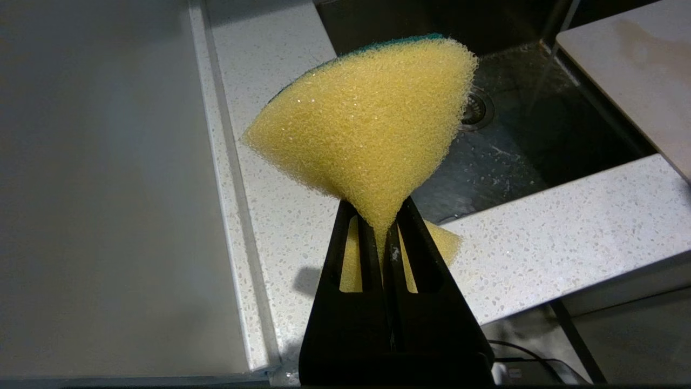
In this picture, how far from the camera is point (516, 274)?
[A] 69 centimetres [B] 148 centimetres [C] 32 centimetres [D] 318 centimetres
[C]
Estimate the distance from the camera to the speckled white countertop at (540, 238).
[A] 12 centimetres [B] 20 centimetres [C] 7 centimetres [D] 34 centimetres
[D]
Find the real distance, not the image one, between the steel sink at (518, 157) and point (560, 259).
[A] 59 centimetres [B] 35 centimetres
[B]
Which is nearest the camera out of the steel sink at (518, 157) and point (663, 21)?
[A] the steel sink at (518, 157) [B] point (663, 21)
[B]
